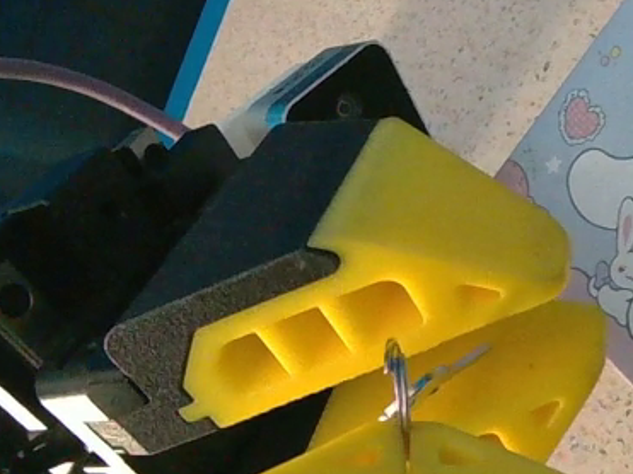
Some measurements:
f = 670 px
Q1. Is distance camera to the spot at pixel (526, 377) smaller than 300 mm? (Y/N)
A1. Y

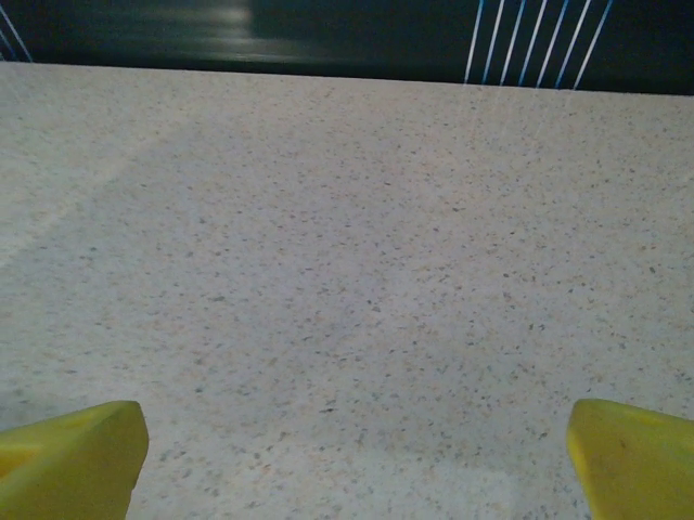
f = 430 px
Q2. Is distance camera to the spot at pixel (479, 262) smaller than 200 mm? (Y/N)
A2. N

